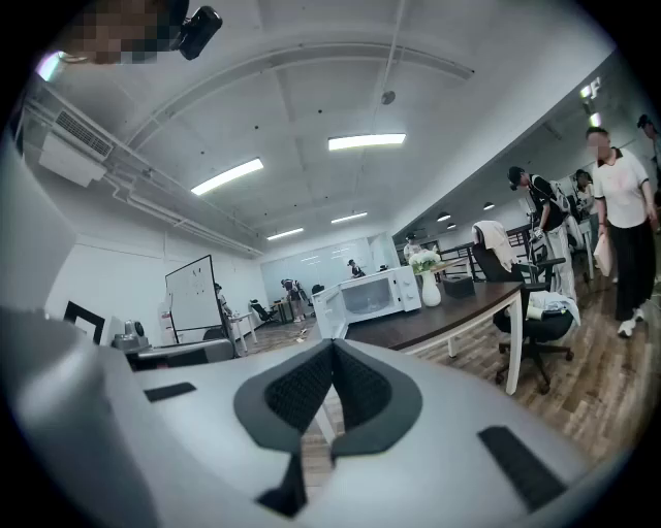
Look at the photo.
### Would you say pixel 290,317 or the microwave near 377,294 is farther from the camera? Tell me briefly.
Pixel 290,317, by depth.

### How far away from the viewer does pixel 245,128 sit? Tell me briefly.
1.94 m from the camera.

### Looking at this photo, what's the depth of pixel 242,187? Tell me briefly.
About 3.43 m from the camera.

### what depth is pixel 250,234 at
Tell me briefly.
Around 5.34 m.

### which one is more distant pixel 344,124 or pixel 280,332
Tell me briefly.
Pixel 280,332, I'd say.

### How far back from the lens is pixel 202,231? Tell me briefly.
3.04 m or so.

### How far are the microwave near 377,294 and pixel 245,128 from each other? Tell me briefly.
Close to 3.23 m.

